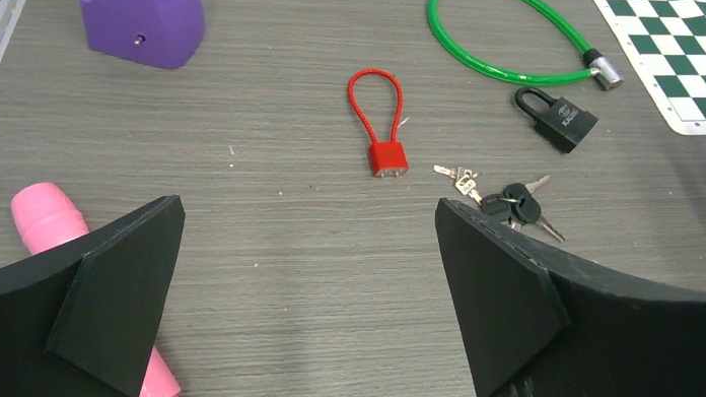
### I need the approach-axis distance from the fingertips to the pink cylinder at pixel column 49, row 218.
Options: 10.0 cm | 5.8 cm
10.0 cm

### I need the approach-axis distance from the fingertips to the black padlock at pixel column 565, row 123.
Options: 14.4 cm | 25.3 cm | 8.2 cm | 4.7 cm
25.3 cm

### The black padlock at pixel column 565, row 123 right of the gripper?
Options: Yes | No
Yes

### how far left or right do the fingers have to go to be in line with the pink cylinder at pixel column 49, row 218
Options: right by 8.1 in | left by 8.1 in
left by 8.1 in

